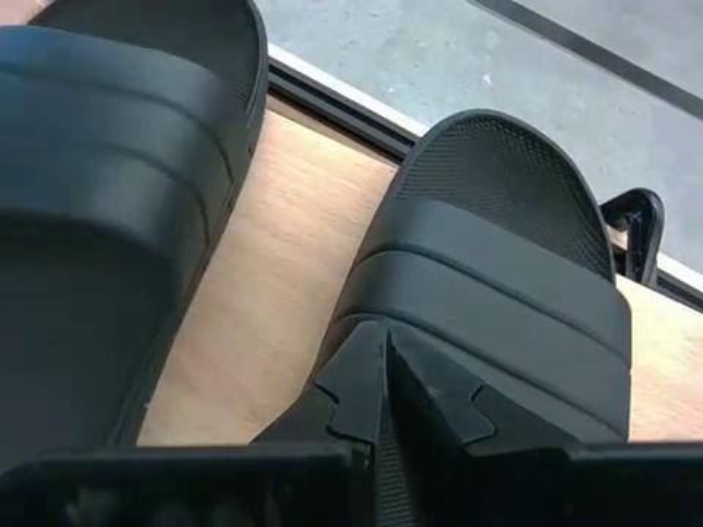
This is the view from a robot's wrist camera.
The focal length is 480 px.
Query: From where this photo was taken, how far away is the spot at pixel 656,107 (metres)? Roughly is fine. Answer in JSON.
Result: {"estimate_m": 1.6}
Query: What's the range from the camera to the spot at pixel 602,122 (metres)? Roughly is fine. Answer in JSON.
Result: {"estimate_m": 1.5}
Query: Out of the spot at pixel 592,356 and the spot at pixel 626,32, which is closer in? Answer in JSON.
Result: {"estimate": "spot at pixel 592,356"}
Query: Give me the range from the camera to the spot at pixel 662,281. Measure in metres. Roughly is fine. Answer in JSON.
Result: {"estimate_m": 0.4}
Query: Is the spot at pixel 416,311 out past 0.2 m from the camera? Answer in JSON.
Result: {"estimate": false}
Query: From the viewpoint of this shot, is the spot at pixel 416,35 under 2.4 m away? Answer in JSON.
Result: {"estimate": true}
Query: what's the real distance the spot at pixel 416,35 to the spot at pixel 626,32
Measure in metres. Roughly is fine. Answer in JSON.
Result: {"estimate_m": 0.8}
